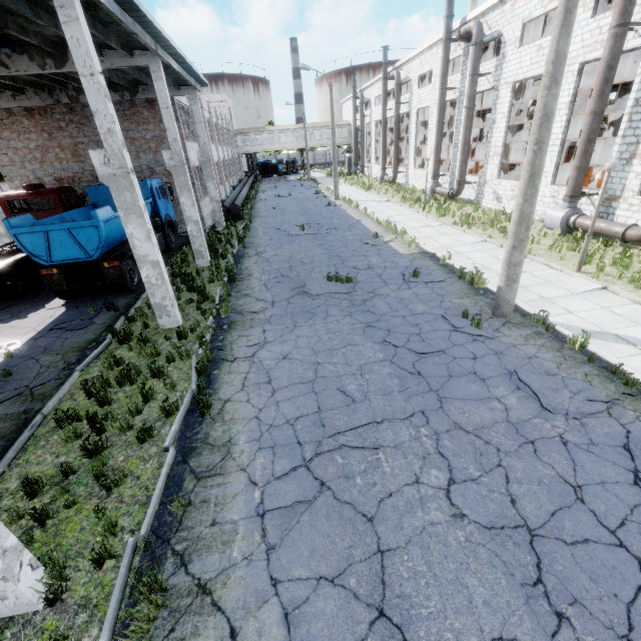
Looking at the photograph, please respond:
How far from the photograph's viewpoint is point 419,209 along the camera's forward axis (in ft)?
75.5

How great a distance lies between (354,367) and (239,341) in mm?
3366

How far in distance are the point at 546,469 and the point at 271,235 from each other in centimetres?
1761

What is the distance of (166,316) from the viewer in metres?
9.70

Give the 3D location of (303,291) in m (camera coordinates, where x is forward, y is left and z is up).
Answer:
(11.31, 0.58, 1.01)

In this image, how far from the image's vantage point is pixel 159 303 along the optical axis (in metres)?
9.48

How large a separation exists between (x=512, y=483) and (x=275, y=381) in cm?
467

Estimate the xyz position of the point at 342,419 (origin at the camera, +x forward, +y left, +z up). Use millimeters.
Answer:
(5992, -403, -1844)

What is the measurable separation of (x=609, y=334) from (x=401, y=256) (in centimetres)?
786

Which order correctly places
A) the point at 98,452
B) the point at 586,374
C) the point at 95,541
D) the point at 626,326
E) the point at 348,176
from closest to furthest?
the point at 95,541
the point at 98,452
the point at 586,374
the point at 626,326
the point at 348,176

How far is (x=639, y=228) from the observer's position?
11961mm

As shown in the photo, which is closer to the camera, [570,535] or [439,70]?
[570,535]

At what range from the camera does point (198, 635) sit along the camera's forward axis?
3.47m

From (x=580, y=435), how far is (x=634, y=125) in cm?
1452

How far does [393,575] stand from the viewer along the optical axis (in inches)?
150

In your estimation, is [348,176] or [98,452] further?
[348,176]

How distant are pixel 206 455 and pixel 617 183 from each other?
1849cm

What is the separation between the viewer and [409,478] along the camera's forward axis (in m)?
4.88

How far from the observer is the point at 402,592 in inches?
144

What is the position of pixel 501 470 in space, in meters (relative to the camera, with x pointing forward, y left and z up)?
(4.88, -2.75, -2.28)

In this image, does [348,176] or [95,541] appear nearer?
[95,541]

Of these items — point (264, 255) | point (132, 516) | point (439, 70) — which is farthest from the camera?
point (439, 70)

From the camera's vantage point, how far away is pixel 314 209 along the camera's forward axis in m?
26.4
